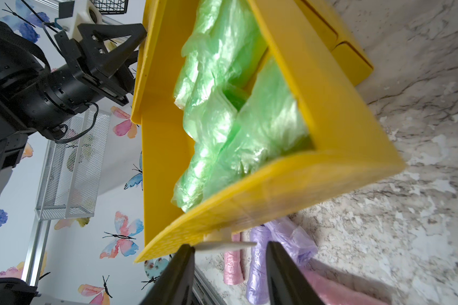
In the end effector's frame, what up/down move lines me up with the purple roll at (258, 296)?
Shift 21.4 cm down.
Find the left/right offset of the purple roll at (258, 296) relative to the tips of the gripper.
Best guess: 4.7 cm to the right.
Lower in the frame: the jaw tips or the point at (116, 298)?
The point at (116, 298) is lower in the frame.
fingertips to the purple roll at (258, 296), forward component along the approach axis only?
Close to 8.9 cm.
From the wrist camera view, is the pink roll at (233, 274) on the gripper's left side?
No
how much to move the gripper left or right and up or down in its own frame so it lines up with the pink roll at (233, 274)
Move the gripper 1.1 cm to the right and 24.7 cm down.
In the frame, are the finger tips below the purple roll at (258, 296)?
No.
